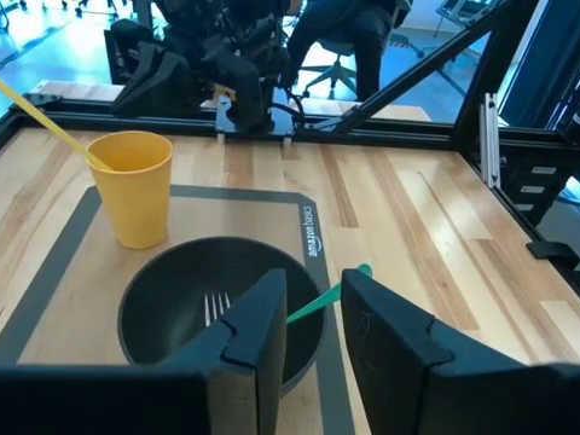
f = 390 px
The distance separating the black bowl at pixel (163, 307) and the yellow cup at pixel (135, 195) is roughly 11 cm.
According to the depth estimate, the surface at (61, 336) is 34 cm from the camera.
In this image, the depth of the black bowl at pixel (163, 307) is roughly 33 cm.
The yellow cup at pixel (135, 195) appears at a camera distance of 37 cm.
